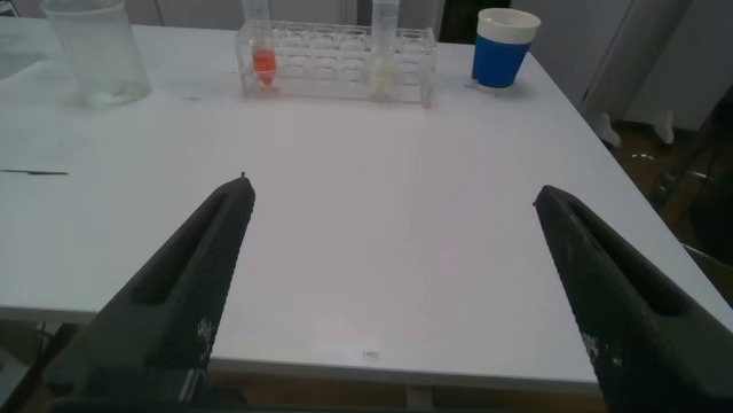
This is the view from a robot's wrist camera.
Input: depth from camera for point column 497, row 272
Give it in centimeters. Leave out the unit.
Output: 28.2
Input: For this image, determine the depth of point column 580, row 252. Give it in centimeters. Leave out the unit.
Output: 9.6
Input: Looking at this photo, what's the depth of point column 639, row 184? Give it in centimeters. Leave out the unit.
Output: 151.9
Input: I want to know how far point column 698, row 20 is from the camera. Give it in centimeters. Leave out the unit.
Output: 150.3
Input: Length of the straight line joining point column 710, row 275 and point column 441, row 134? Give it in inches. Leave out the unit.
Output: 52.9
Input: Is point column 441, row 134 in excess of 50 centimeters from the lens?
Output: Nope.
